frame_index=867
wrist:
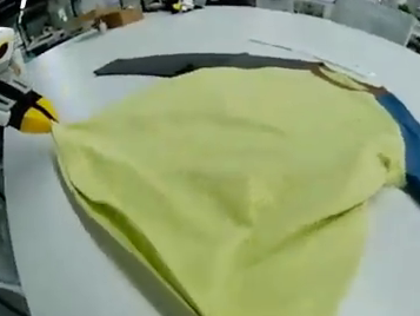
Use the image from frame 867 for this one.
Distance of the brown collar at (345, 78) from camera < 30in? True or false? true
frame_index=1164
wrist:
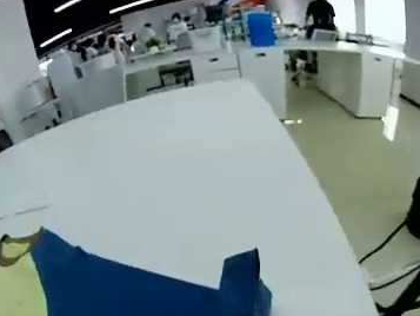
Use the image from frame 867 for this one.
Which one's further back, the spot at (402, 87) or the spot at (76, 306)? the spot at (402, 87)
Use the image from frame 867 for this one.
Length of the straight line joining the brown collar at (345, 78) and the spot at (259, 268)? 14.2in
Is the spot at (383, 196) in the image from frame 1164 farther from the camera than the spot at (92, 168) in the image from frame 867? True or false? true
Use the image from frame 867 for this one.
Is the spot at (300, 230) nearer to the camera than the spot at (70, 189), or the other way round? the spot at (300, 230)
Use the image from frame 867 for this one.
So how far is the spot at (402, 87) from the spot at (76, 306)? 22.5in
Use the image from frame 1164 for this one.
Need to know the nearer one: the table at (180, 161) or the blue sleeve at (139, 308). the blue sleeve
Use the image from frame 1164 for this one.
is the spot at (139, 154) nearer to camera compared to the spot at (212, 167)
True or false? false
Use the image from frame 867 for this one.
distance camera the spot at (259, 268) 5.6in
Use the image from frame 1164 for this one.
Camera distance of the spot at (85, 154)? 21.9in
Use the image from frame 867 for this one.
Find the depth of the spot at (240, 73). 14.6in
